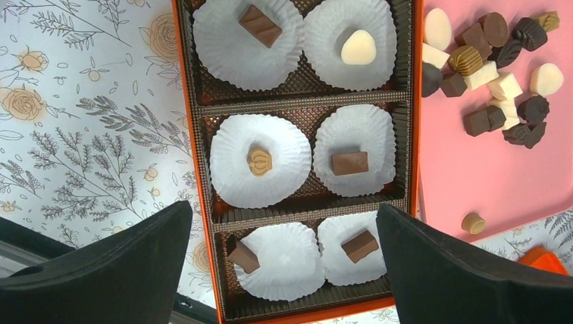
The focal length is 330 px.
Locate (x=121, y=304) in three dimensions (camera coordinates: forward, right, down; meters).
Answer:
(0.085, -0.044, 0.038)

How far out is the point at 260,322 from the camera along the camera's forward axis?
31.8 cm

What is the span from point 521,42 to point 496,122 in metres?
0.09

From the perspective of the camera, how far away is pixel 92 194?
0.31m

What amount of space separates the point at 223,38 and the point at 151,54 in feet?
0.22

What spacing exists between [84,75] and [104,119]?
40 millimetres

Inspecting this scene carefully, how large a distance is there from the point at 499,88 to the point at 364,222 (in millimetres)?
202

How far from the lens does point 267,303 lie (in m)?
0.33

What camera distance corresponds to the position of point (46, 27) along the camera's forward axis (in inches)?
10.86

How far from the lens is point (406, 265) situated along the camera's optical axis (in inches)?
4.43

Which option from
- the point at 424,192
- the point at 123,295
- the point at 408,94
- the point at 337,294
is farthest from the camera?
the point at 424,192

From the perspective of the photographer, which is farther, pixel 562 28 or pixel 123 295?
pixel 562 28

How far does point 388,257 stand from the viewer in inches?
5.22

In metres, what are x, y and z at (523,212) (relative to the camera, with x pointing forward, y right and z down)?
(0.403, 0.300, 0.064)

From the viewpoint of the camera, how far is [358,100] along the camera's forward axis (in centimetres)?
28.9

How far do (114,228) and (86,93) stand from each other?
0.429ft

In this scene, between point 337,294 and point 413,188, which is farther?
point 337,294

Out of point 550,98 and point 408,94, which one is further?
point 550,98

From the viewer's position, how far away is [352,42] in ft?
0.98

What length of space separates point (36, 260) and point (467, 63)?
466mm

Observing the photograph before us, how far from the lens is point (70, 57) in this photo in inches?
11.15

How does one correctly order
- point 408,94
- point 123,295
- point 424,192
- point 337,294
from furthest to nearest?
point 424,192 > point 337,294 > point 408,94 > point 123,295

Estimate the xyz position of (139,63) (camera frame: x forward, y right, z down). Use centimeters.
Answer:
(29.4, -13.2, -8.8)
